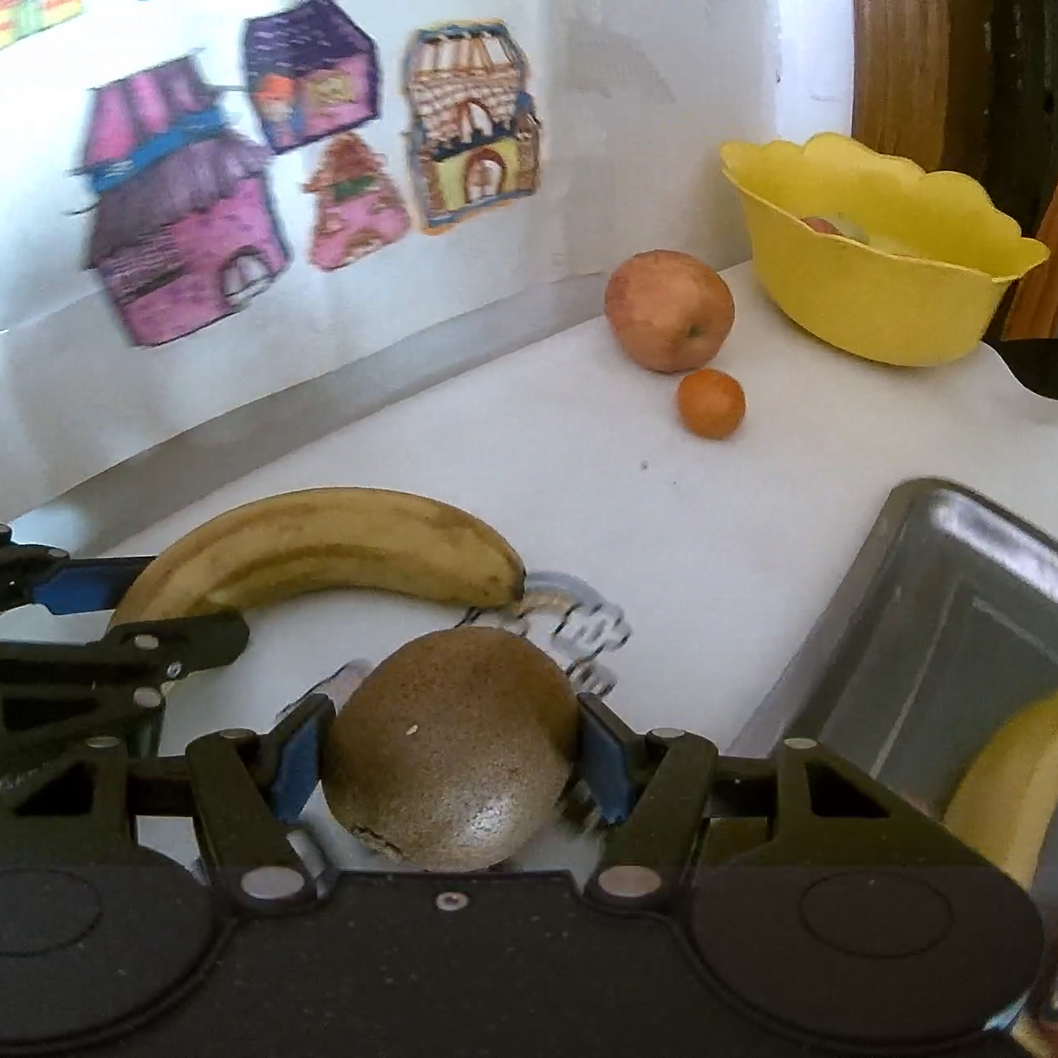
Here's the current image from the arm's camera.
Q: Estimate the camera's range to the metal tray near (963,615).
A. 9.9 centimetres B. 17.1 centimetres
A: B
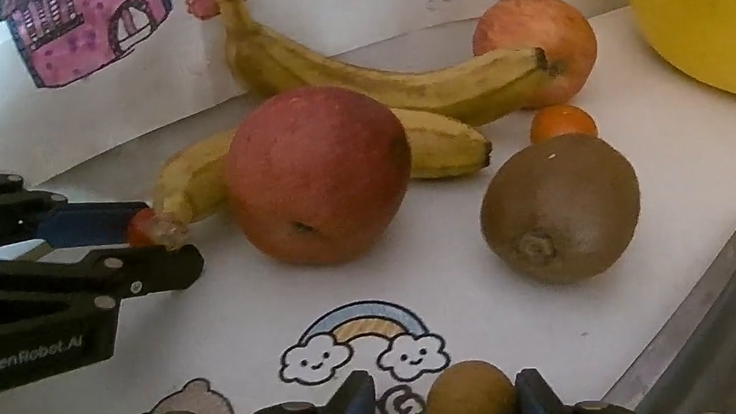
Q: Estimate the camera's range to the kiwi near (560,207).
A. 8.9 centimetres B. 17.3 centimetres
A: B
